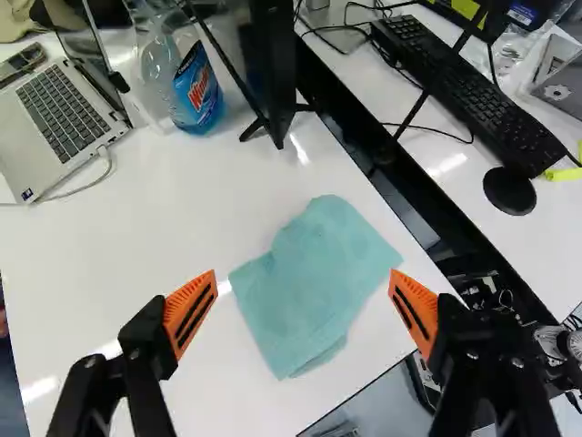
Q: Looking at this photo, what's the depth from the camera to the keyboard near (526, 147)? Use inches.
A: 13.9
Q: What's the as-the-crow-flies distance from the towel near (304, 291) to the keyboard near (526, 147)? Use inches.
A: 17.3
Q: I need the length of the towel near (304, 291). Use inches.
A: 9.0
